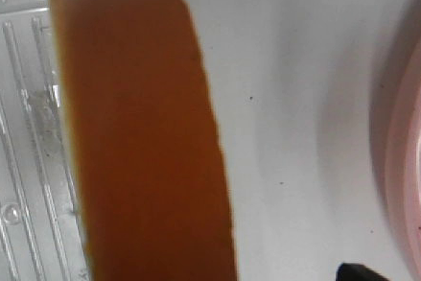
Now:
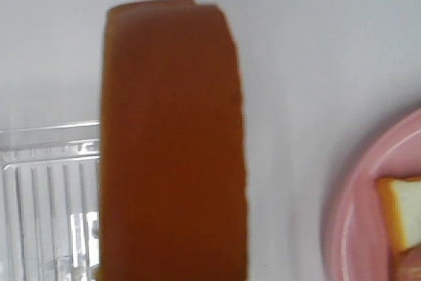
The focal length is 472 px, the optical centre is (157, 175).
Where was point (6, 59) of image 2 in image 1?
out of view
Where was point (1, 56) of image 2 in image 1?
out of view
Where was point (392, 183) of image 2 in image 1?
out of view
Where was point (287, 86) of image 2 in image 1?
out of view
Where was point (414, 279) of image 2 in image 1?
out of view
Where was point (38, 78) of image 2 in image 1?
out of view
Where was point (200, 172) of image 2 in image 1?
moved
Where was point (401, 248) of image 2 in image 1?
out of view
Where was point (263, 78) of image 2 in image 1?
out of view
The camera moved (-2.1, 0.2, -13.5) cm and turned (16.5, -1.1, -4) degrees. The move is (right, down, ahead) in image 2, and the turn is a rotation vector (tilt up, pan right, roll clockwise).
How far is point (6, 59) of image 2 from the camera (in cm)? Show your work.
In image 1: out of view, so can't triangulate
Estimated depth ≈ 32.8 cm
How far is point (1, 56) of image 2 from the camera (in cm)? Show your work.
In image 1: out of view, so can't triangulate
Estimated depth ≈ 32.8 cm
